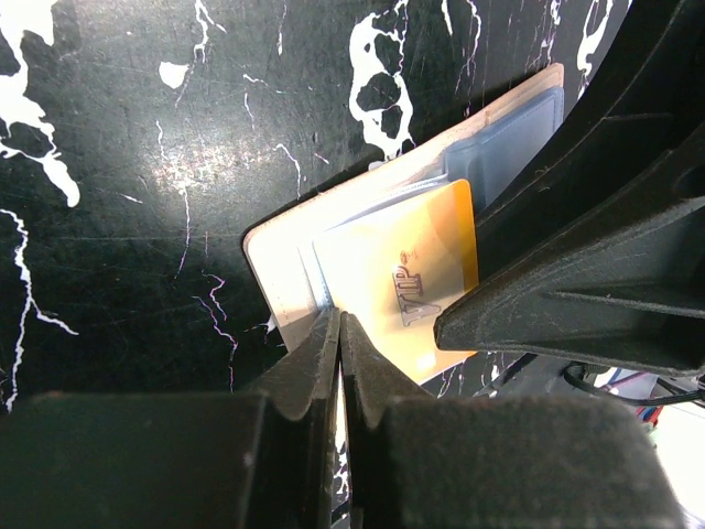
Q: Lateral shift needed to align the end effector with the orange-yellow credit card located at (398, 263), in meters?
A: Right 0.020m
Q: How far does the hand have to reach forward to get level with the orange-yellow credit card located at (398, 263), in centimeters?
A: 1.3cm
